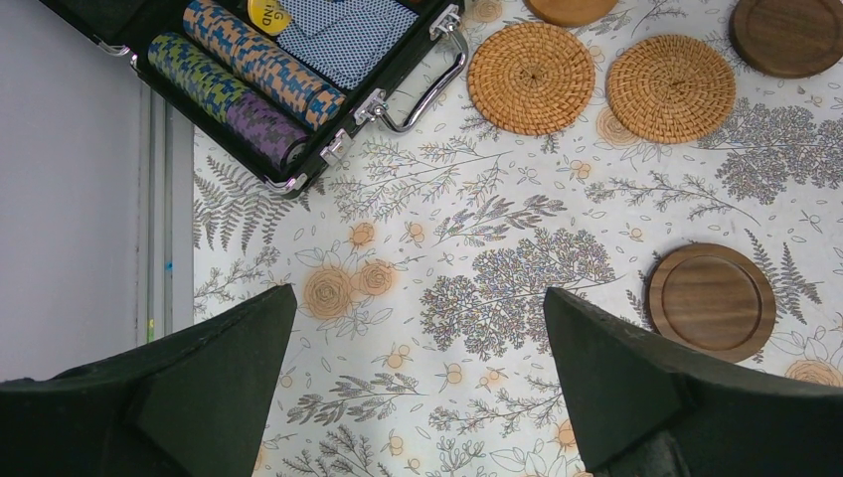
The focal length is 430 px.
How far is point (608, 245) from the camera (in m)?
0.334
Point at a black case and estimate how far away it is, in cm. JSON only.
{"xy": [118, 22], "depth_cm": 36.8}
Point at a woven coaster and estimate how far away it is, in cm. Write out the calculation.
Position in the image: (671, 77)
Edges: (630, 48), (713, 131)
Span in pixels = sqrt((713 - 630)**2 + (131 - 48)**2) = 117 px
Actual span ~ 9.7 cm
Distance from the camera = focal length * actual span / span in pixels = 430 * 9.7 / 117 = 35.6 cm
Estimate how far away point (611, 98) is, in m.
0.355
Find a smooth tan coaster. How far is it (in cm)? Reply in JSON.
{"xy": [710, 295], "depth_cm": 31.5}
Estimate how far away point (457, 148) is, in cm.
36.4
